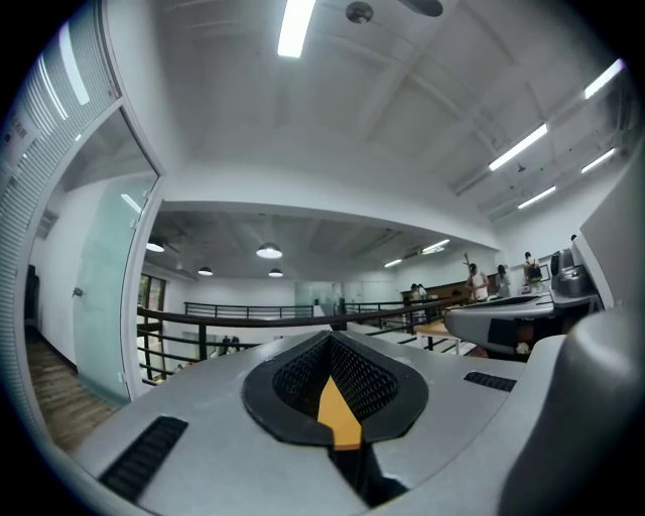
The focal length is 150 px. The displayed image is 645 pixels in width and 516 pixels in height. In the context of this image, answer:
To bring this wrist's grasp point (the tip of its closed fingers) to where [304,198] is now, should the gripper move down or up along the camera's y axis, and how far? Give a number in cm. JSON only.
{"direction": "up", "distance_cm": 73.1}

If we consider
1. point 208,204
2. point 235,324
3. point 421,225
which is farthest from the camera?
point 421,225

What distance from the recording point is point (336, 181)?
191.0cm

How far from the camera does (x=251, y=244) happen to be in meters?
5.371

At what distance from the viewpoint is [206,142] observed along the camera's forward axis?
1.570m

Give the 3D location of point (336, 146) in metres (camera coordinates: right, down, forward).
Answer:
(0.164, -1.795, 2.162)

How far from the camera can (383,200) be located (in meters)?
2.054

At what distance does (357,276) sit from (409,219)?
536.1cm

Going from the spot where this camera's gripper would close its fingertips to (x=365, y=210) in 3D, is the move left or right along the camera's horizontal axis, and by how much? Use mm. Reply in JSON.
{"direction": "right", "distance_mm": 493}

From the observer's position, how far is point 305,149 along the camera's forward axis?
6.468 ft

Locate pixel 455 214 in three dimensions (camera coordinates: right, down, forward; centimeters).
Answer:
(283.1, -94.6, 270.9)

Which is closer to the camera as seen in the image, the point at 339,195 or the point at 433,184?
the point at 339,195

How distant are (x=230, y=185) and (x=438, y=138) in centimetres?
353.7

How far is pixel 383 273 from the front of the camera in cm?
758.2

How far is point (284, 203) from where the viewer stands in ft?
5.162

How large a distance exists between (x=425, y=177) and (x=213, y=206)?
3.802m

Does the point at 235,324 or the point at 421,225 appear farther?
the point at 421,225

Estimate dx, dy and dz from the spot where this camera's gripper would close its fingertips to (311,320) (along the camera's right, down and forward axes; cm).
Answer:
(-13.7, 53.8, 124.0)

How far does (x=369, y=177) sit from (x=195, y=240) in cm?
589.2

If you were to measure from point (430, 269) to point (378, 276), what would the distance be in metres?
2.520

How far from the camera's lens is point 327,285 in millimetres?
7054

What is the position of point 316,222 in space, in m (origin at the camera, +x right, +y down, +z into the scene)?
(-0.266, -1.042, 4.473)

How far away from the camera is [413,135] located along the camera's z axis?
2.095 meters

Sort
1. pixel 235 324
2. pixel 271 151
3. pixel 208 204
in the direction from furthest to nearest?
1. pixel 271 151
2. pixel 208 204
3. pixel 235 324

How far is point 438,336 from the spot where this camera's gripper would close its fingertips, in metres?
1.721

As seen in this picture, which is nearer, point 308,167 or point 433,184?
point 308,167

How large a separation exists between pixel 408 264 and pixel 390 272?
3.496 ft
